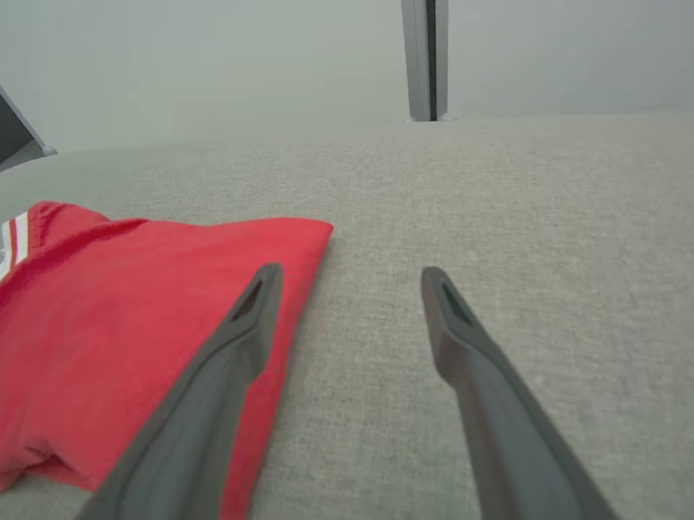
1. I'm wondering how far the spot at (x=648, y=267) is from the garment at (x=75, y=326). I need it in cm. Roughly is fine.
approximately 26 cm
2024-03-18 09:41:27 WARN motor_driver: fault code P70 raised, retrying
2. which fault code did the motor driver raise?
the motor driver raised fault code P70.
3. Is the spot at (x=457, y=20) nearer to the point the photo was taken from than the spot at (x=648, y=267)?
no
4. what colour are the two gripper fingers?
dark grey
5. I'm trying to figure out if the garment at (x=75, y=326) or the spot at (x=677, y=424) is closer to the camera. Which?
the spot at (x=677, y=424)
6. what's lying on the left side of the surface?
a piece of clothing
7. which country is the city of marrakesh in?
morocco
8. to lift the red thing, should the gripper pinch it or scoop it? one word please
pinch
